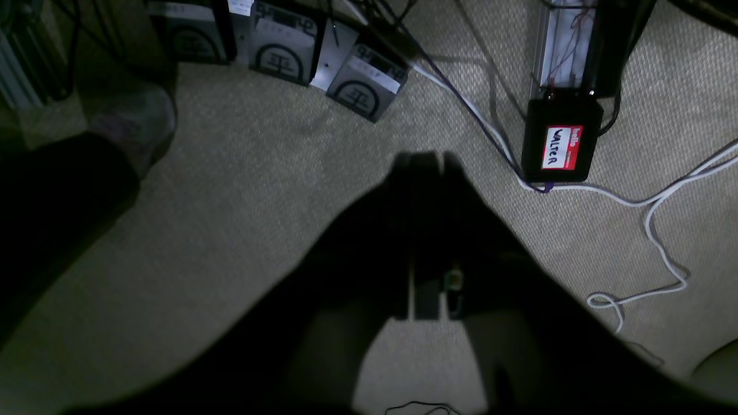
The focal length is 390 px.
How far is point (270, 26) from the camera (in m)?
0.550
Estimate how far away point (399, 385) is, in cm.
113.6
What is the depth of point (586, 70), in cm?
54.7
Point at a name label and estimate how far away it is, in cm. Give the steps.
Position in the image: (563, 146)
Endpoints: (557, 169), (566, 125)
Size in the image = sqrt((566 - 557)^2 + (169 - 125)^2) = 45 px
Real size ≈ 7.0 cm
Depth = focal length * real size / size in the image = 390 * 7.0 / 45 = 60.7 cm
